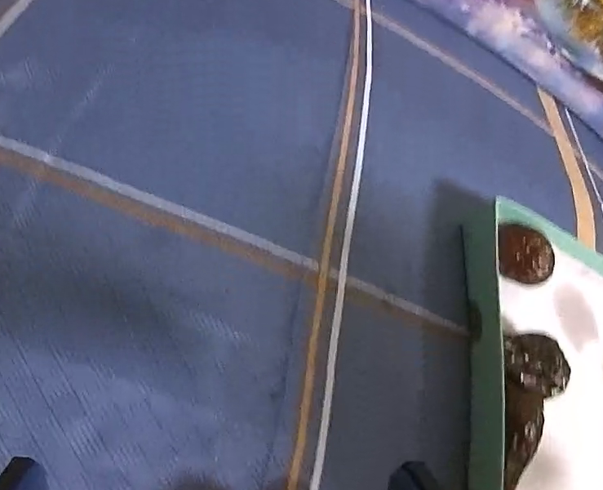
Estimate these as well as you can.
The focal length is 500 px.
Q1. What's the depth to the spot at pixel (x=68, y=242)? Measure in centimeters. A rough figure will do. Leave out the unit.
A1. 18

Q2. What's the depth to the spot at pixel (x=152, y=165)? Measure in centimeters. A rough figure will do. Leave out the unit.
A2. 21

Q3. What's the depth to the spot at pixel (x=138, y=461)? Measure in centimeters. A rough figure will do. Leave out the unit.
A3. 15

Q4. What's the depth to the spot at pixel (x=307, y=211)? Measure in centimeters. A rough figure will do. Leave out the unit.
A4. 23

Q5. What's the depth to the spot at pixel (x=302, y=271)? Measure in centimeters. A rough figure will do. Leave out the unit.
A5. 22

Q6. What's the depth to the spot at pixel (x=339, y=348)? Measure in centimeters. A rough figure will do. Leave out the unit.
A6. 21

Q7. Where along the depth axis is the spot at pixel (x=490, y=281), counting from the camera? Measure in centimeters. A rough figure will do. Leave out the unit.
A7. 24

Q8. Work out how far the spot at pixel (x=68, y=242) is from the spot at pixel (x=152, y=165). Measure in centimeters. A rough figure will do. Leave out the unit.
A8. 5

